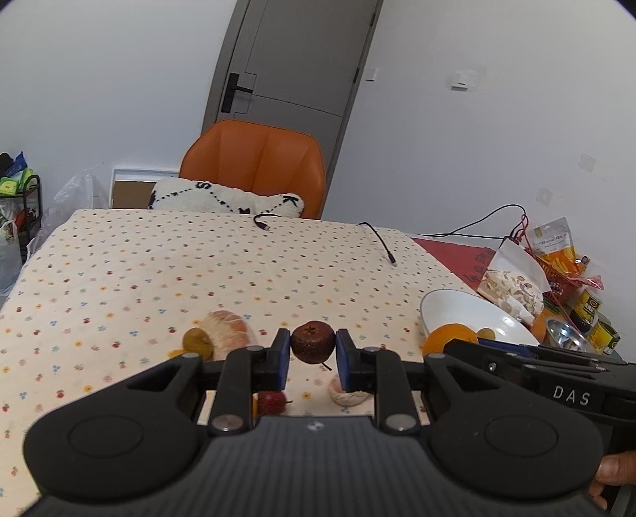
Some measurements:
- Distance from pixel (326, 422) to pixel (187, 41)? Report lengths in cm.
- ~178.9 centimeters
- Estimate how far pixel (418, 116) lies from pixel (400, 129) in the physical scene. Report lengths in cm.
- Approximately 13.4 centimeters.
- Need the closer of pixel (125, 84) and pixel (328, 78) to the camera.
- It's pixel (125, 84).
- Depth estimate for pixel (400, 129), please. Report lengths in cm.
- 135.8 centimeters or so.
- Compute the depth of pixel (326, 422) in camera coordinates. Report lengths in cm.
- It's 6.0 centimeters away.
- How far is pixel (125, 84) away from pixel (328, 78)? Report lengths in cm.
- Estimated: 120.3 centimeters.
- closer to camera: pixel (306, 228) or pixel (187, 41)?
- Looks like pixel (306, 228).
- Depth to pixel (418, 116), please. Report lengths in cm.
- It's 124.3 centimeters away.
